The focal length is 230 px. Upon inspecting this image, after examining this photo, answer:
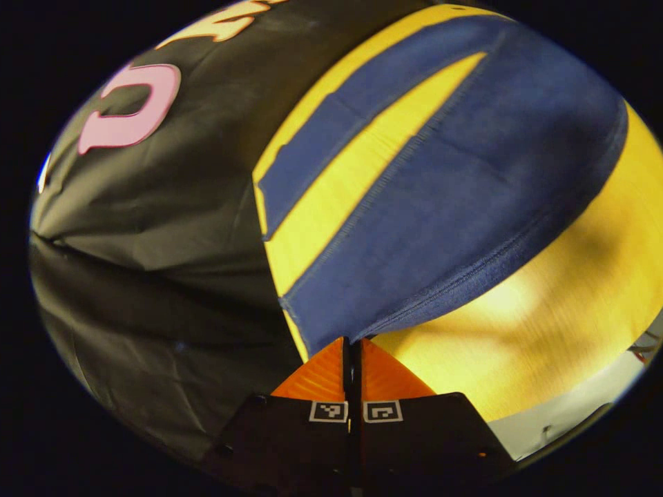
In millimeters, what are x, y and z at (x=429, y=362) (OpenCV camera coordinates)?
(84, 115, 157)

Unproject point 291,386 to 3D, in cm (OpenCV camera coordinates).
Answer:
(-2.1, 7.3, 8.4)

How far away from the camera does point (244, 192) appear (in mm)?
597

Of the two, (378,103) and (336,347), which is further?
(378,103)

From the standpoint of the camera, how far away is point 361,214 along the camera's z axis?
0.24m

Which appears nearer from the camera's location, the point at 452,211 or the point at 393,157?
the point at 452,211

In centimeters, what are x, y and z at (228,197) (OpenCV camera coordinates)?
(-30.3, -16.8, 58.4)

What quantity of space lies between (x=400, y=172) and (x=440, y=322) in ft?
0.54

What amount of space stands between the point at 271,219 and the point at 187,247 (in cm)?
40.1

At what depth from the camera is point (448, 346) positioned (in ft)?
0.48

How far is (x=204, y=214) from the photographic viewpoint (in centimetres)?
57.5

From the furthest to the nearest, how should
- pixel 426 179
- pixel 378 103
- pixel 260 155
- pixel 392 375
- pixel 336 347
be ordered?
pixel 260 155 > pixel 378 103 > pixel 426 179 > pixel 336 347 > pixel 392 375

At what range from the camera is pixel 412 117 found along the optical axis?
203 millimetres

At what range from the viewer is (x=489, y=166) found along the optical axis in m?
0.13

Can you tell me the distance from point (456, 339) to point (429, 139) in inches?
8.36

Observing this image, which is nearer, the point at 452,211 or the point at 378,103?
the point at 452,211

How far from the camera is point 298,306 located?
0.31 m

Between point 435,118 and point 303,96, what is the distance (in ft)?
1.35

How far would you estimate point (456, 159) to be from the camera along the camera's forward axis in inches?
6.14

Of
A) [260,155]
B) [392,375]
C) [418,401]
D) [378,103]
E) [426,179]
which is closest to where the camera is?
[418,401]

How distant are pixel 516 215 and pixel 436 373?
0.16m

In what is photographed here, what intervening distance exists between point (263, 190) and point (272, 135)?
6.86 inches

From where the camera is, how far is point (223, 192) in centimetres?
56.0
